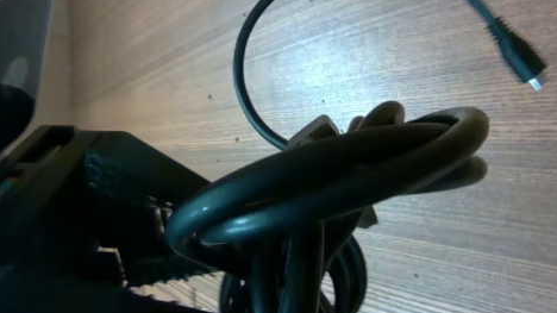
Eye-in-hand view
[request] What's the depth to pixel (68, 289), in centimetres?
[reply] 8.6 cm.
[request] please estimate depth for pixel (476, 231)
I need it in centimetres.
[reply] 28.5 cm.
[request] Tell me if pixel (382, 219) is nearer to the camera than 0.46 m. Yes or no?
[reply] Yes.
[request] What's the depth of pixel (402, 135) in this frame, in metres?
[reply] 0.068 m.
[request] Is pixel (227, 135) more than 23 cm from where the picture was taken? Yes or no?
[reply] Yes.
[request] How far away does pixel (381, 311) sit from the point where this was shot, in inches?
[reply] 13.5 in.
